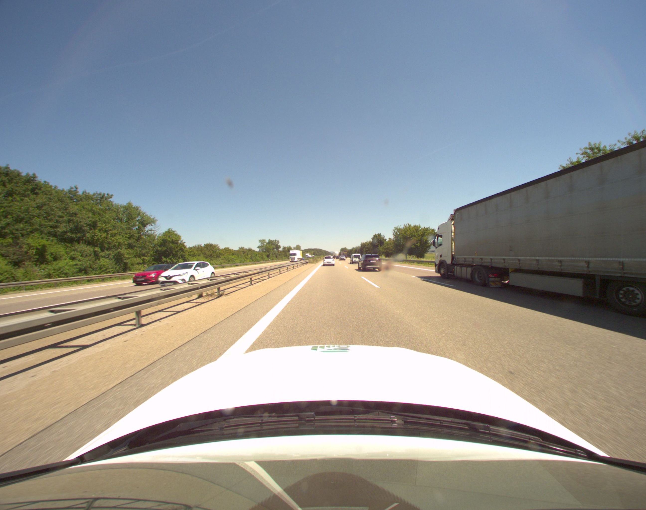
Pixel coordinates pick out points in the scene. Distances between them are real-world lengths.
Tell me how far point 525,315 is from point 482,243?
6.33m

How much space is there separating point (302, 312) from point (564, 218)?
838cm

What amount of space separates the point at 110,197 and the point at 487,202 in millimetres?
53588

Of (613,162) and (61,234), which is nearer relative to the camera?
(613,162)

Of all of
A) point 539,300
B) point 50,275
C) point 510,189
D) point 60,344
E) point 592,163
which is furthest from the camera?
point 50,275

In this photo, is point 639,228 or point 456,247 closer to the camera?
point 639,228

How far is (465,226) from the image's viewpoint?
1274 cm

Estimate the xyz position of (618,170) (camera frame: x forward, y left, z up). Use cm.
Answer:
(597, -720, 203)

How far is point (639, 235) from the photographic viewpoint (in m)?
5.61

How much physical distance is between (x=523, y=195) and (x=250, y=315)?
10.3 m

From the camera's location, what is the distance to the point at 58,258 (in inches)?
911

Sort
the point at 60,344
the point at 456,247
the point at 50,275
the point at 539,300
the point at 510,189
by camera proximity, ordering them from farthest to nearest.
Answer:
1. the point at 50,275
2. the point at 456,247
3. the point at 510,189
4. the point at 539,300
5. the point at 60,344

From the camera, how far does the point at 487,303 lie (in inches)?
290

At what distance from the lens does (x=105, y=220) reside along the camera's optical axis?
3106 cm

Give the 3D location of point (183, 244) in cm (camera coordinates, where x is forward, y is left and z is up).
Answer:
(4100, 2446, 147)

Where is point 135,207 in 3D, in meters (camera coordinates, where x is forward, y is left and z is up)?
(47.90, 38.03, 9.08)

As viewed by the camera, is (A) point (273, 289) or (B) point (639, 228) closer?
(B) point (639, 228)

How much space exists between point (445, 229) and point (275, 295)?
11.5 m

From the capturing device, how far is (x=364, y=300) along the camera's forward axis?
8.13 metres

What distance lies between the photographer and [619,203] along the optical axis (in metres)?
5.96

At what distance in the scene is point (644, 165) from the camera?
18.0ft

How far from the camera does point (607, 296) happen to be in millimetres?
6308

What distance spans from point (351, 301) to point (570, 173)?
7.55 metres
